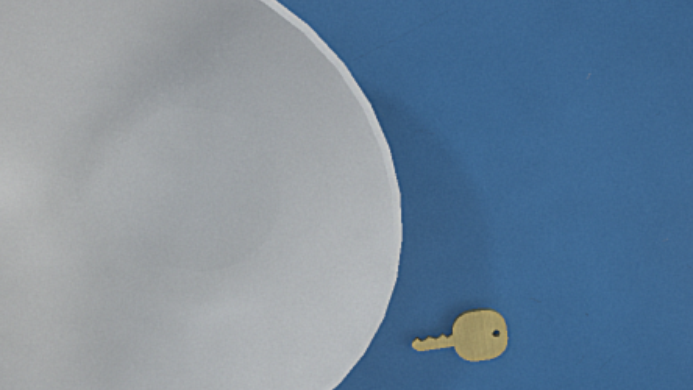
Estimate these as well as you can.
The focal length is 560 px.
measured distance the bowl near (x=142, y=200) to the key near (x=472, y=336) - 6.9 in.
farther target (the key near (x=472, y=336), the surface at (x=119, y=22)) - The key near (x=472, y=336).
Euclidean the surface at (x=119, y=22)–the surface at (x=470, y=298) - 7.9 in.
